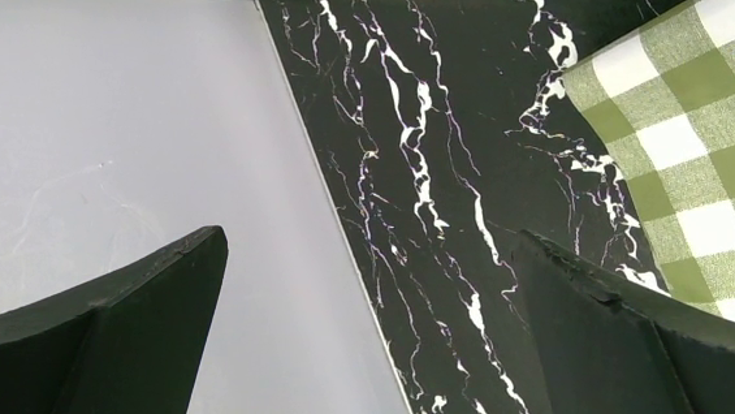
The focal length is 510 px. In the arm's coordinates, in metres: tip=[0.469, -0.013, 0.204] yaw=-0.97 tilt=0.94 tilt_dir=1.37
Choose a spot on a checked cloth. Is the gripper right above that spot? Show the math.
Checked cloth: at (683, 100)
Going straight down, the gripper lands at: (607, 151)
Gap right in the picture ≈ 0.036 m
Gap up in the picture ≈ 0.032 m
Picture right, in the arm's axes = (cos(yaw), sin(yaw)) = (cos(-0.97), sin(-0.97)) = (0.565, -0.825)
Picture up, in the arm's axes = (-sin(yaw), cos(yaw)) = (0.825, 0.565)
Move = gap right * picture right + gap up * picture up = 0.036 * (0.565, -0.825) + 0.032 * (0.825, 0.565) = (0.047, -0.012) m
Target = tip + move = (0.469, -0.013) + (0.047, -0.012) = (0.516, -0.025) m
Distance to move = sqrt(0.047^2 + (-0.012)^2) = 0.049 m
Lined up (within 0.02 m)? 0.049 >= 0.02, so no
